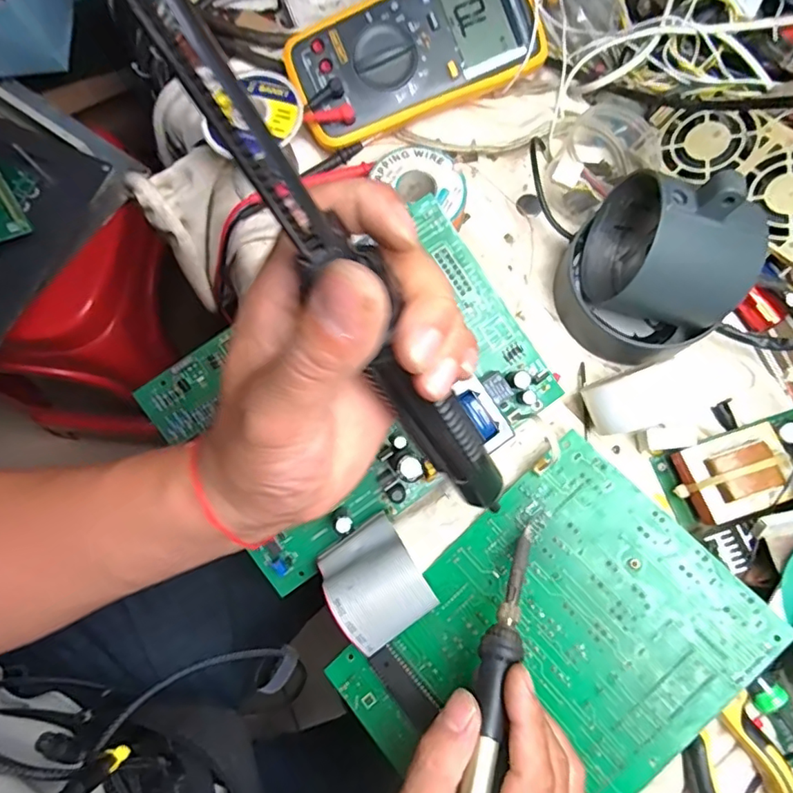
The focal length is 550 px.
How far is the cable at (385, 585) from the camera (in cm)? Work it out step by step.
Edges: (342, 541), (402, 632)
Physical size ~ 6.4 cm
Size in the image = sqrt((402 - 342)**2 + (632 - 541)**2) = 109 px
Depth = focal length * physical size / size in the image = 550 * 6.4 / 109 = 32.3 cm
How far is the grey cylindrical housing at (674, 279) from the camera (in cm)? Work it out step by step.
Edges: (556, 267), (762, 267)
Physical size ~ 12.7 cm
Size in the image = 762 - 556 = 206 px
Depth = focal length * physical size / size in the image = 550 * 12.7 / 206 = 33.9 cm
